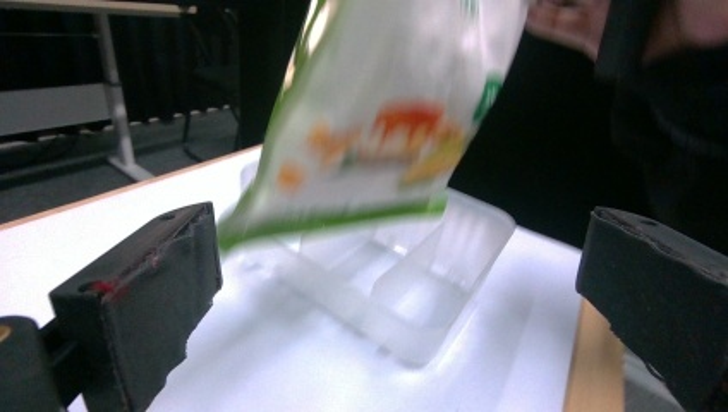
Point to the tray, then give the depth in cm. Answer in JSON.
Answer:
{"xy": [404, 284], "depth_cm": 34.3}

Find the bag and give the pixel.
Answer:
[378, 121]

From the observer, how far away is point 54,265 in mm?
328

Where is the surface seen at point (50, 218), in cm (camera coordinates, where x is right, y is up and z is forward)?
(-32.3, -1.3, 38.1)

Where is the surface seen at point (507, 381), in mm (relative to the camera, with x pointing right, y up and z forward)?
(114, -140, 295)

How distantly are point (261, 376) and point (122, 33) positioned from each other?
2209 mm

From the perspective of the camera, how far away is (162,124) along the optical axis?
216.7 cm

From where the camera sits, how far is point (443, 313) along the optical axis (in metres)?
0.348

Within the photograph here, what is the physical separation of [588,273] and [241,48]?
1529 millimetres

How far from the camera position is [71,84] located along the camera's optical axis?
142.6 cm

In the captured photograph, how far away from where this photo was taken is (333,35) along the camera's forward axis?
13.3 cm

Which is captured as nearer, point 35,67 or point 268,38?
point 268,38

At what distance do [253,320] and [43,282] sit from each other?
0.179 m

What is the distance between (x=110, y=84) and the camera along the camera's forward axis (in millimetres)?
1456

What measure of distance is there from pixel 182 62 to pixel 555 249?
2.300 meters

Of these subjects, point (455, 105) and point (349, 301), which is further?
point (349, 301)

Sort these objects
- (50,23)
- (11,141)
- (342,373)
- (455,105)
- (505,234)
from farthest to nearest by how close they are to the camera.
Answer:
(11,141), (50,23), (505,234), (342,373), (455,105)

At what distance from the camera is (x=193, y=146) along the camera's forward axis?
1.953 metres

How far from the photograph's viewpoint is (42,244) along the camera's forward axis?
0.348 meters
